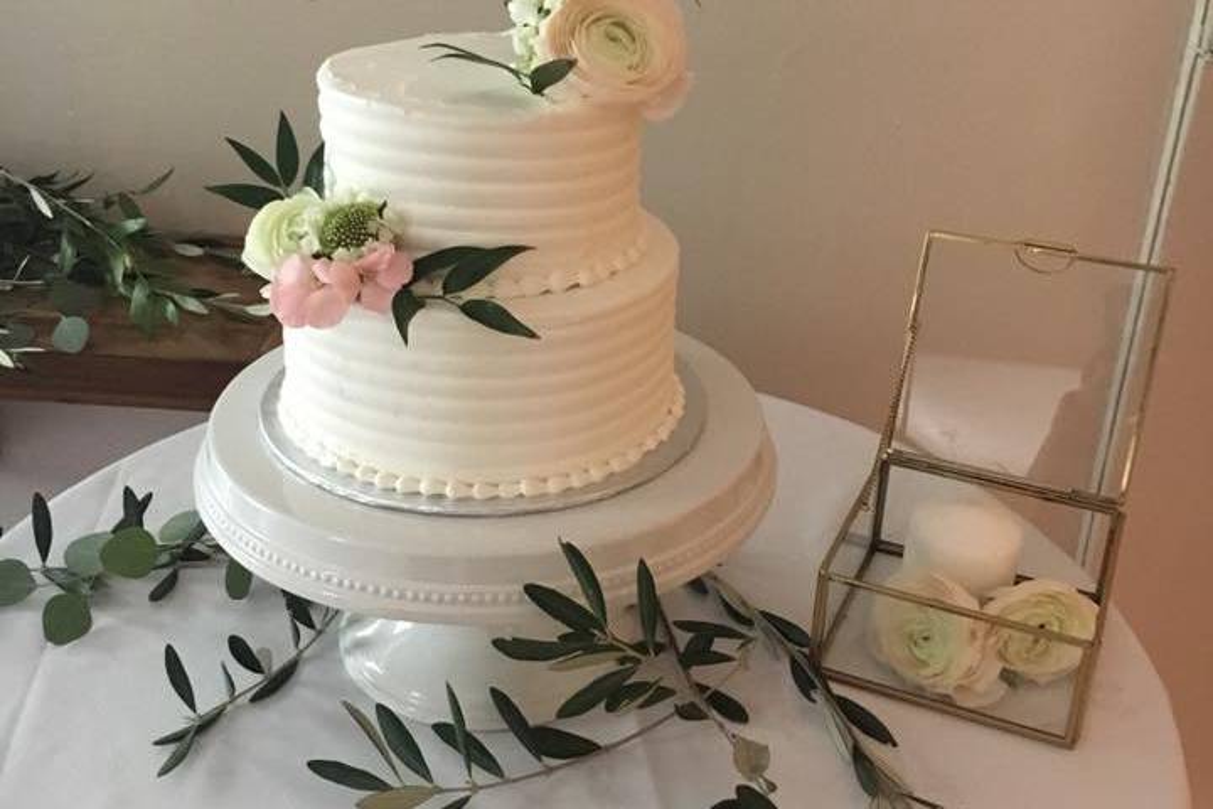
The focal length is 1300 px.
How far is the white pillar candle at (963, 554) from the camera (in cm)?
106.3
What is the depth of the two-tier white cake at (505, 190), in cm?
85.0
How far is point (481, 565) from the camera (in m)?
0.881
